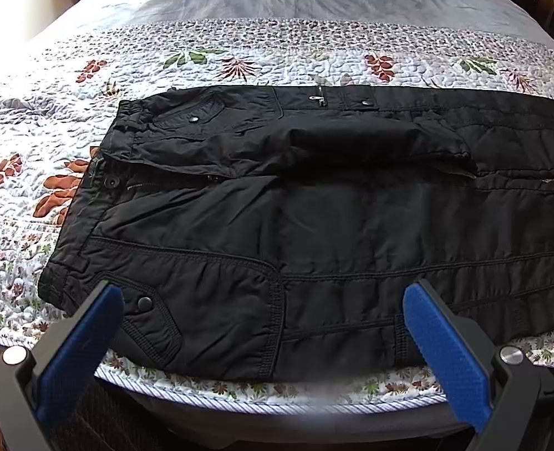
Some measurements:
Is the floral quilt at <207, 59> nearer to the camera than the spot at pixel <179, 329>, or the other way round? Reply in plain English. The spot at pixel <179, 329>, it seems.
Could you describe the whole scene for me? A black piece of clothing lies spread out on a white quilt patterned with red and brown flowers and green leaves. Two blue-padded gripper fingers reach in from the lower left and lower right. The garment has visible stitching, snap buttons and a few folds across its upper part.
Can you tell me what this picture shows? A black garment with stitched seams and snap buttons is laid out on a floral bedcover, with two blue gripper fingers in the foreground.
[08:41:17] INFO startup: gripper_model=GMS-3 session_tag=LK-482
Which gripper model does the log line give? GMS-3
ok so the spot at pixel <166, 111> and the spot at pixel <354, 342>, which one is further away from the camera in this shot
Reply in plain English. The farther one is the spot at pixel <166, 111>.
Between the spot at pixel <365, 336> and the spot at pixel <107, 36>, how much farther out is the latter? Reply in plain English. About 17.1 inches.
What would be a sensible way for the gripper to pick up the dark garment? Pinch a fold of the fabric near an edge and lift slowly so the bedding underneath isn't caught too.
